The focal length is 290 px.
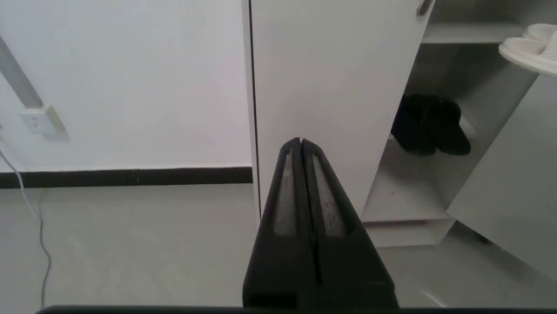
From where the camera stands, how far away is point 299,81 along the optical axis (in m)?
0.405

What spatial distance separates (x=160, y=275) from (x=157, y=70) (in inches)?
19.47

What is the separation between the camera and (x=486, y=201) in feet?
1.956

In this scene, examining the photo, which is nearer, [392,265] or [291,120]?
[291,120]

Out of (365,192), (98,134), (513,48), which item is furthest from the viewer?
(98,134)

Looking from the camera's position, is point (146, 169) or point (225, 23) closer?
point (225, 23)

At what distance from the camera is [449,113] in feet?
1.959

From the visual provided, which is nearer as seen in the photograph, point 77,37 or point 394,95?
point 394,95

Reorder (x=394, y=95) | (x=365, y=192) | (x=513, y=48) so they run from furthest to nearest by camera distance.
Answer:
(x=365, y=192) → (x=394, y=95) → (x=513, y=48)

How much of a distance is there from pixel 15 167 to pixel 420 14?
1087mm

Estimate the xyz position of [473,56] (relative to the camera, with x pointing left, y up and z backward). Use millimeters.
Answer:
(-416, 220, -605)

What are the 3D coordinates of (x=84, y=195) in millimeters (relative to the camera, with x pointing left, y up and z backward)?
(590, -109, -871)

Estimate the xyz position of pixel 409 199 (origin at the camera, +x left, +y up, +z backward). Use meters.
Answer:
(-0.329, -0.098, -0.716)

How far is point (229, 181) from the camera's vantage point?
0.897 meters

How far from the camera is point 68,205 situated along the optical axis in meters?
0.849

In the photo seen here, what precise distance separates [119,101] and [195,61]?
0.229m

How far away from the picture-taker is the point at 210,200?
85.8 centimetres

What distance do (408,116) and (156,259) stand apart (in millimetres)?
695

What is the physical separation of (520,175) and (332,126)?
37.4 cm

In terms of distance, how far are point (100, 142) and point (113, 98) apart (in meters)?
0.162

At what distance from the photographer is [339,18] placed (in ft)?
1.156

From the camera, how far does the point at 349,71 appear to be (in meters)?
0.402

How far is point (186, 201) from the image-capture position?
855 mm
